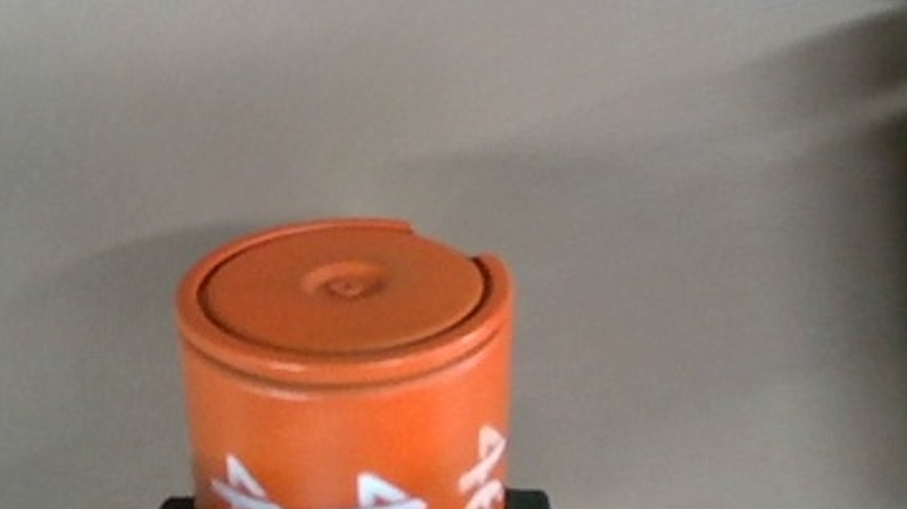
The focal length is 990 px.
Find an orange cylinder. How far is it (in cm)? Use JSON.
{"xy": [345, 342], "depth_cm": 12.3}
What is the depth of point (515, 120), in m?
0.195
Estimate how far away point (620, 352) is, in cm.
21.1
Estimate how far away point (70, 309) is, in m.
0.194
